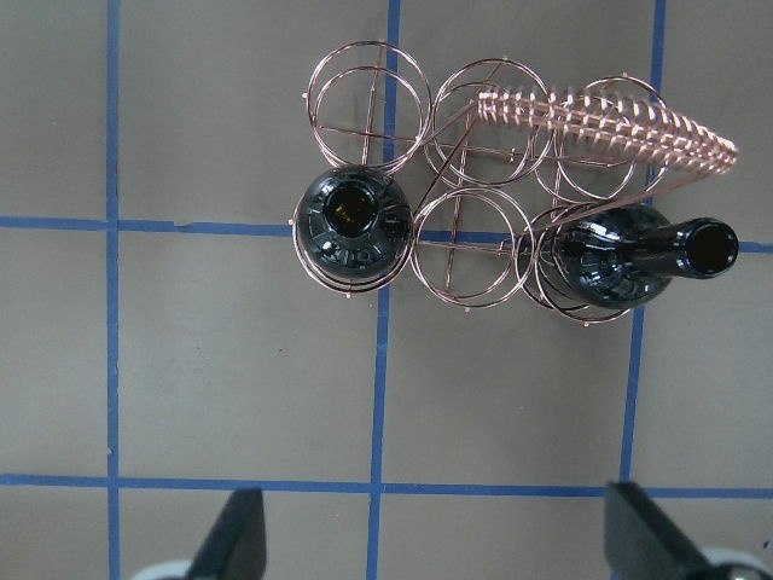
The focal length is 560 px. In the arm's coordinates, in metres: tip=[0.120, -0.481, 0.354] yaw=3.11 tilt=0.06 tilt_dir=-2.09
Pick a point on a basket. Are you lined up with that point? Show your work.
Basket: pixel (604, 121)
Spot straight below the gripper: (393, 336)
Error right in the picture ≈ 0.060 m
Error up in the picture ≈ 0.113 m
Picture right, in the arm's axes = (cos(yaw), sin(yaw)) = (cos(3.11), sin(3.11)) = (-1.000, 0.032)
Picture up, in the arm's axes = (-sin(yaw), cos(yaw)) = (-0.032, -1.000)
Move = error right × picture right + error up × picture up = 0.060 × (-1.000, 0.032) + 0.113 × (-0.032, -1.000) = (-0.064, -0.111) m
Target = tip + move = (0.120, -0.481) + (-0.064, -0.111) = (0.056, -0.592) m
Length of the move = √((-0.064)² + (-0.111)²) = 0.128 m
Lined up (within 0.02 m)? 0.128 ≥ 0.02, so no
